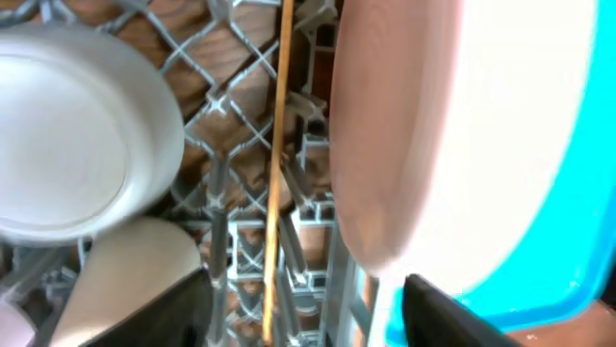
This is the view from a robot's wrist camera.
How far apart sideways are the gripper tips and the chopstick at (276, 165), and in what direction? 2.4 centimetres left.
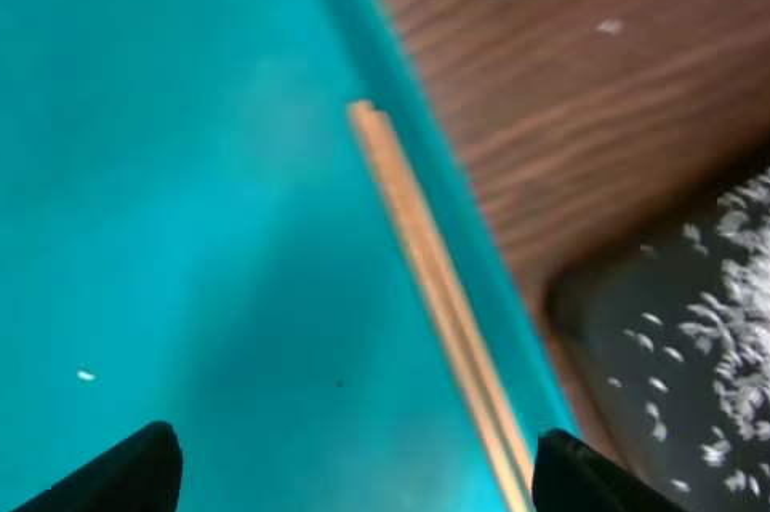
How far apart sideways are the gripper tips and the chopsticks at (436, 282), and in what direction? 3.1 centimetres right.
